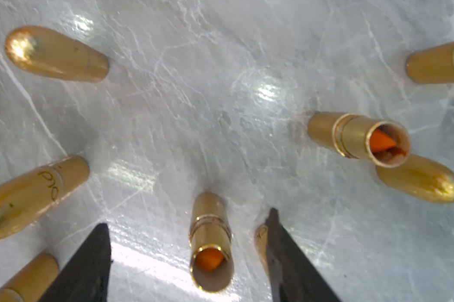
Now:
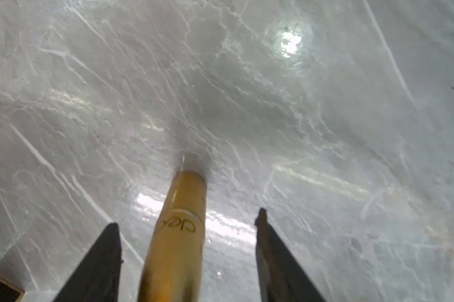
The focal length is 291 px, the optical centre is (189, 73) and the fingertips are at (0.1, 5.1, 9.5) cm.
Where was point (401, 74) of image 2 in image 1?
out of view
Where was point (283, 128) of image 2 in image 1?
[172, 19]
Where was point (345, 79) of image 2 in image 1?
out of view
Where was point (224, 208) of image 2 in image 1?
[122, 85]
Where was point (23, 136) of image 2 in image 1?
out of view
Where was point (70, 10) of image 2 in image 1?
out of view
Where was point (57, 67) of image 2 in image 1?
out of view
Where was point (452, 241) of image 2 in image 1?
[300, 115]
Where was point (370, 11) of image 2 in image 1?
out of view
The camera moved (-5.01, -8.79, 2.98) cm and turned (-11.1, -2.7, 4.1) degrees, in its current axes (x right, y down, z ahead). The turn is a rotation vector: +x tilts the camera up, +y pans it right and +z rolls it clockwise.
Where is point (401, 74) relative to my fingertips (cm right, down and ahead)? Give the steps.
Match in image 1: out of view, so can't triangulate
Depth ≈ 12.9 cm
Right of the camera = (x - centre x) * depth / focal length = (401 - 189) * 12.9 / 291 = 9.4 cm
Down from the camera = (y - centre y) * depth / focal length = (74 - 73) * 12.9 / 291 = 0.0 cm
From the fingertips = (right, down, depth) - fingertips = (9.4, 0.0, 12.9) - (0.1, 5.1, 9.5) = (9.3, -5.1, 3.4) cm
Would the fingertips close on that exact spot? no
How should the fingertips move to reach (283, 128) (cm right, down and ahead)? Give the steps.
Match in image 1: (172, 19)
Lens distortion: small
Without the rotation = (172, 19) rotated by (11.1, 2.7, -4.1) degrees = (179, -41)
Shift in y = -41 - 128 = -169 px
Pixels from centre = -41 - 73 = -114 px
Depth = (focal length * move down - pixels from centre * move ahead) / shift = (291 * (-8.79) - (-114) * 2.98) / (-169) = (-2557.89 - (-339.72)) / (-169) = -2218.17 / (-169) = 13.1 cm
Right of the camera ≈ 4.3 cm
Down from the camera ≈ 2.3 cm
From the fingertips = (right, down, depth) - fingertips = (4.3, 2.3, 13.1) - (0.1, 5.1, 9.5) = (4.2, -2.8, 3.6) cm
Would the fingertips close on that exact spot? no
